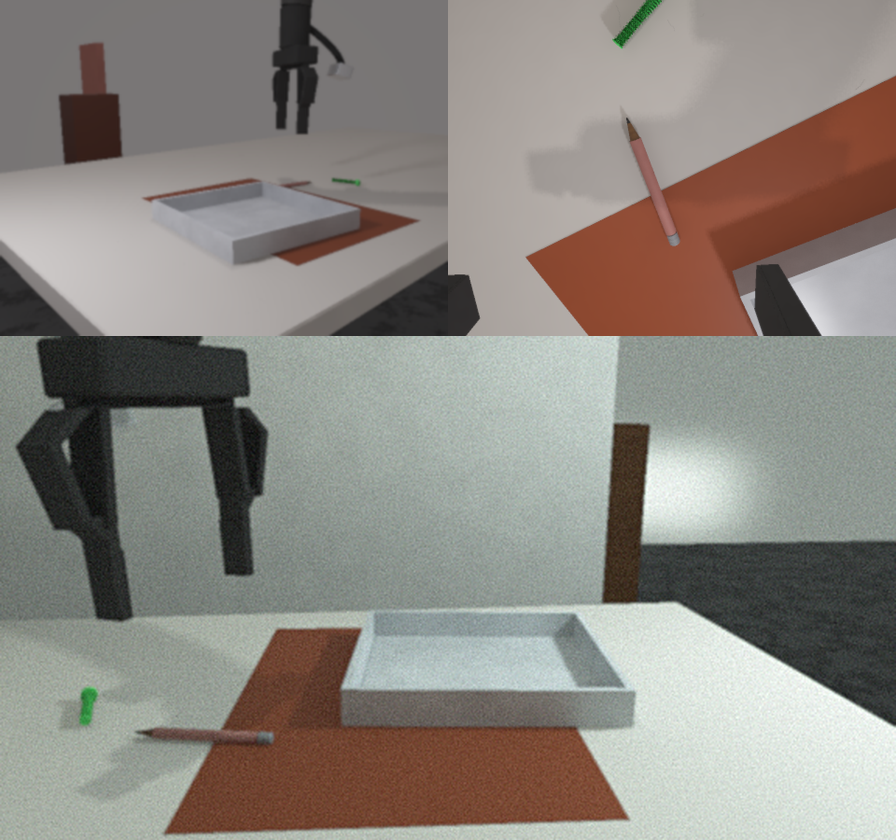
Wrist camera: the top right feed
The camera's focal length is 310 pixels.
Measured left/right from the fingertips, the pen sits 7 millimeters right.
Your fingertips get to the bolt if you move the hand 0 millimeters right, 109 millimeters up and 96 millimeters forward.
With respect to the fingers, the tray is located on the right.
